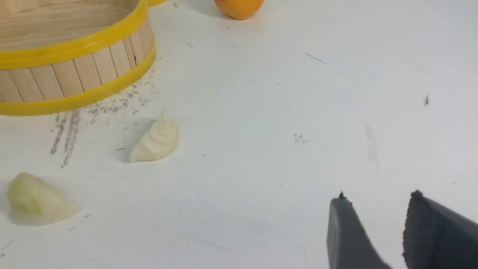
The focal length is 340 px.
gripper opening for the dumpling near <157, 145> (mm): 27
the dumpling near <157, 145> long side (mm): 44
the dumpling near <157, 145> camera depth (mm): 294
